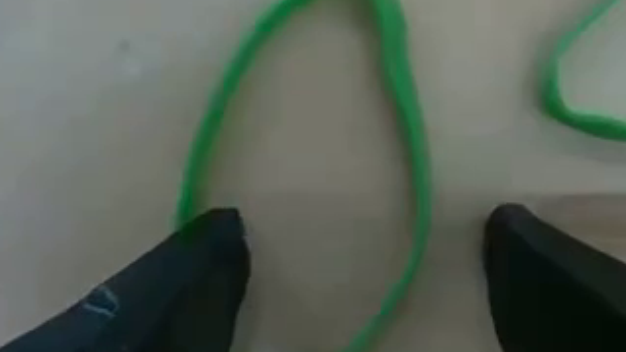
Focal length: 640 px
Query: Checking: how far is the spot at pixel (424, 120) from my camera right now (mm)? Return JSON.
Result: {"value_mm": 105}
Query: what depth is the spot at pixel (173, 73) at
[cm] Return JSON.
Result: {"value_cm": 10.5}
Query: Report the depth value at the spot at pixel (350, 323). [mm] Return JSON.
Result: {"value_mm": 109}
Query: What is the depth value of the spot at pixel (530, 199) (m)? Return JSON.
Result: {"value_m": 0.107}
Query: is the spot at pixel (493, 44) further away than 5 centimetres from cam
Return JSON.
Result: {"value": true}
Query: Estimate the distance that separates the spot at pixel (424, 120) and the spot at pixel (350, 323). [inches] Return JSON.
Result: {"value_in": 1.4}
